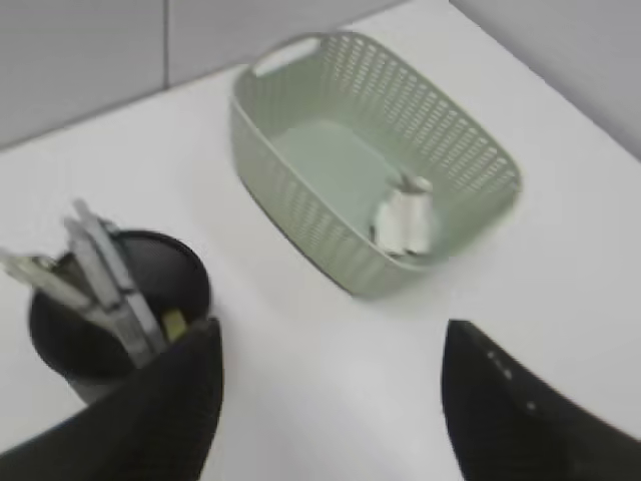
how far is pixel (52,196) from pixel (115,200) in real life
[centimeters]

Roughly 4 cm.

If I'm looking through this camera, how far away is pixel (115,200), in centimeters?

Roughly 37 cm.

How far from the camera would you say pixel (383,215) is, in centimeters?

Roughly 39 cm.

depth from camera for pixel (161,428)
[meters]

Roughly 0.08 m.

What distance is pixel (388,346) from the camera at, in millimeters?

Roughly 365 mm.

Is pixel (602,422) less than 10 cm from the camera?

Yes.

